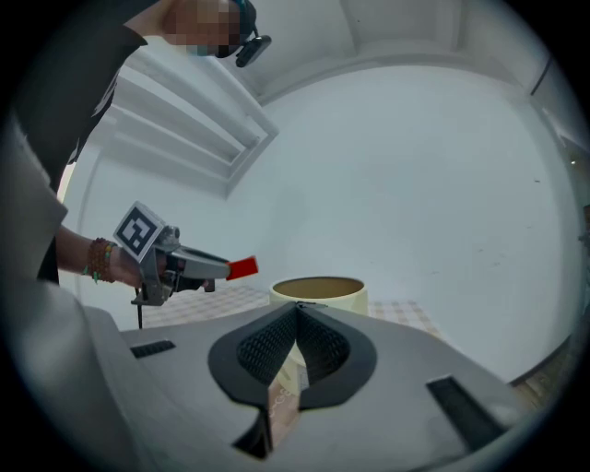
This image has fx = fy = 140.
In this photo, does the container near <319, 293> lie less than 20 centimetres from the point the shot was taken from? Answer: No
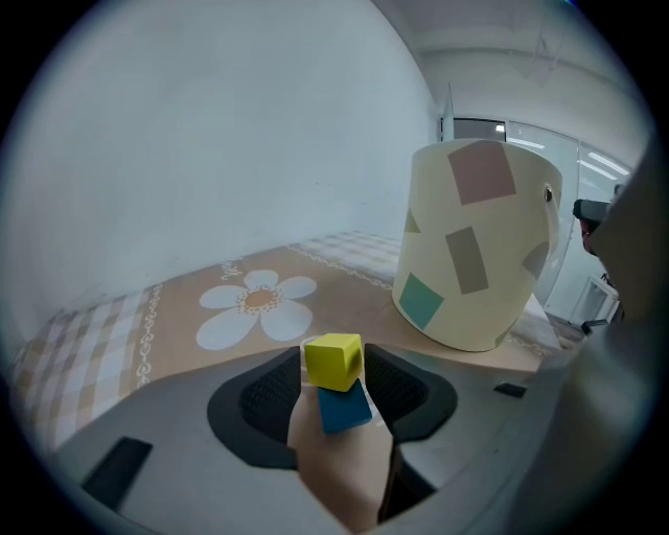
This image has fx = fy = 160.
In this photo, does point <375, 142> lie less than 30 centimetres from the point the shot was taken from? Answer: No
